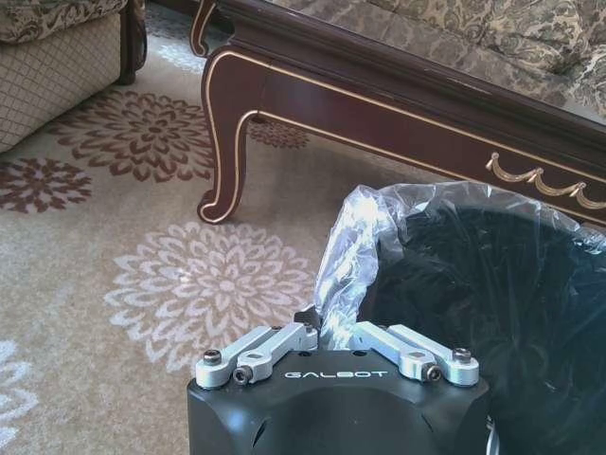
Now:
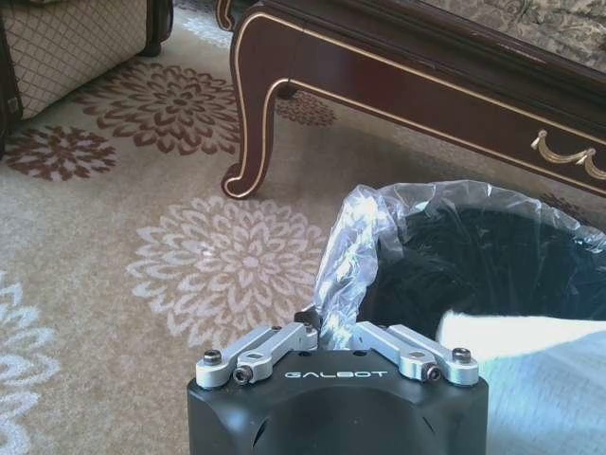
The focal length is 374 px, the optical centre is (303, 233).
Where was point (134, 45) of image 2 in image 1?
[109, 75]
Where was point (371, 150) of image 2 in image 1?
[343, 170]
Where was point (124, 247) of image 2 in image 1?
[101, 277]
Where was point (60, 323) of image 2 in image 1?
[37, 356]
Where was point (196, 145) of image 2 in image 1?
[172, 172]
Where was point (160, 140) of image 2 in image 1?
[136, 168]
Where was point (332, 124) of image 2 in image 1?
[305, 146]
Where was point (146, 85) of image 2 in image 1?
[121, 114]
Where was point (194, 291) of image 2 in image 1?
[172, 317]
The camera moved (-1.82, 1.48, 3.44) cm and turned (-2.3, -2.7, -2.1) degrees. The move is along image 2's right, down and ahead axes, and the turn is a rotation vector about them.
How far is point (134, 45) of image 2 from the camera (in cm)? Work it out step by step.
Same point in image 1: (109, 75)
Lens distortion: small
Corrected for the turn = (109, 75) rotated by (2.3, 2.7, 2.1) degrees = (134, 54)
Disparity in y = 54 - 45 = 9 px, too small to triangulate
Estimated depth ~ 116.5 cm
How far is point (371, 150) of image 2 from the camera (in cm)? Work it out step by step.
Same point in image 1: (343, 170)
Lens distortion: small
Corrected for the turn = (343, 170) rotated by (2.3, 2.7, 2.1) degrees = (364, 156)
Disparity in x = 364 - 371 = -7 px, too small to triangulate
Estimated depth ~ 130.7 cm
